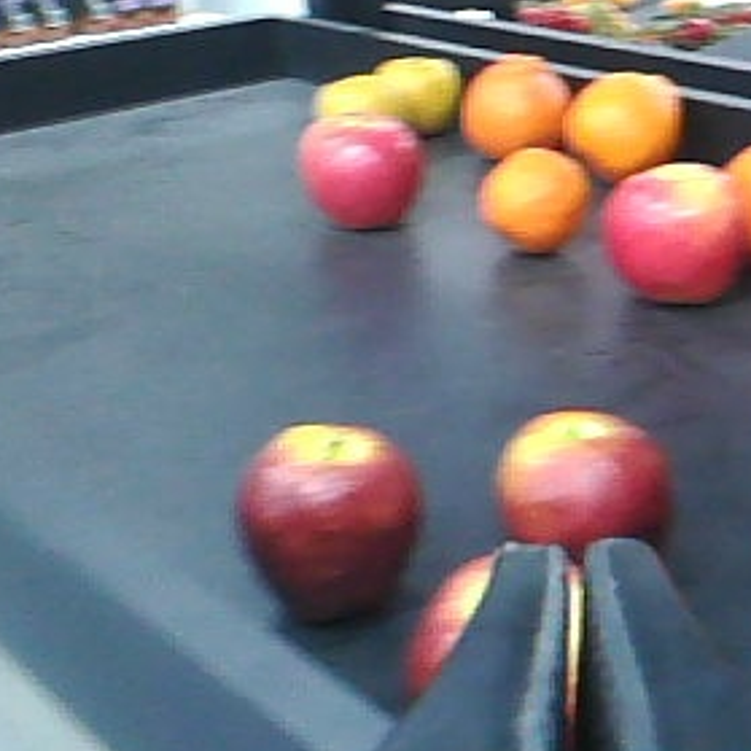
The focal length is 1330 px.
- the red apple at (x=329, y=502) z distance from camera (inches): 21.6
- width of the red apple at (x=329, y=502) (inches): 3.0
